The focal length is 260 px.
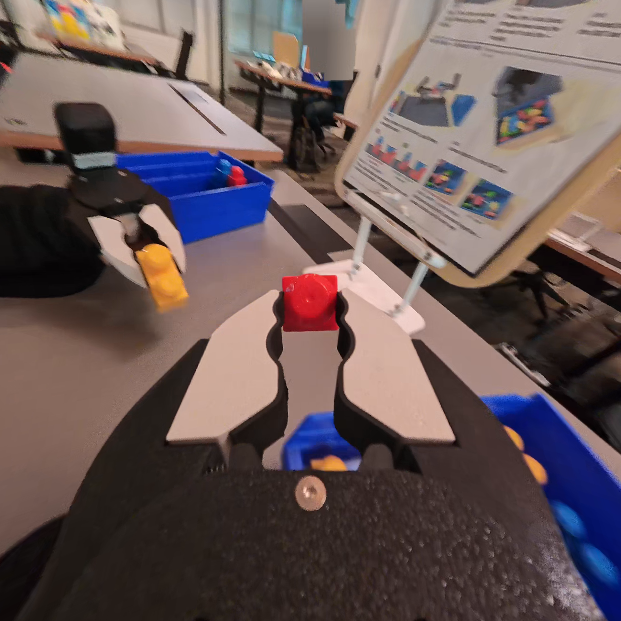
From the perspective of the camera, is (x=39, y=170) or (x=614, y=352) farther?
(x=614, y=352)

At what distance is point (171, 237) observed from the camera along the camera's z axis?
31.9cm

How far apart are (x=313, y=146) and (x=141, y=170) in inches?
126.42

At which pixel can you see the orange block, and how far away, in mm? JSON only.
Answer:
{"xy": [163, 279], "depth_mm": 282}

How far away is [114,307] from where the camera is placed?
15.03 inches

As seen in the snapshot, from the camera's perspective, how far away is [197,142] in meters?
0.808

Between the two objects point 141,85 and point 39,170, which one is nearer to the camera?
point 39,170

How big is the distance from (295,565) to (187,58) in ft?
12.363

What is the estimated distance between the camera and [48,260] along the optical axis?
0.365 m

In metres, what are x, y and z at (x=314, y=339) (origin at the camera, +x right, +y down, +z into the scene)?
(0.007, 0.047, 0.419)

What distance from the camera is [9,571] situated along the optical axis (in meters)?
0.182

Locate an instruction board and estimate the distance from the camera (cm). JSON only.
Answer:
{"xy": [470, 134], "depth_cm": 32.2}

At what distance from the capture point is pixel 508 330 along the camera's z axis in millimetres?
1767

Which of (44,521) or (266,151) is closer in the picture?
(44,521)

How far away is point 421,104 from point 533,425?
0.441m

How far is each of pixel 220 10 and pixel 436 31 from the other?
15.884ft

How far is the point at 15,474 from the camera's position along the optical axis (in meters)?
0.233

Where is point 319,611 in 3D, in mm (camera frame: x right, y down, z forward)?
(1, 43, 37)

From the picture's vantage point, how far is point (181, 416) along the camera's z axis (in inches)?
2.65

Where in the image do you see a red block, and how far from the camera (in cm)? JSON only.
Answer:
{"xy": [310, 302], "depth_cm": 12.6}
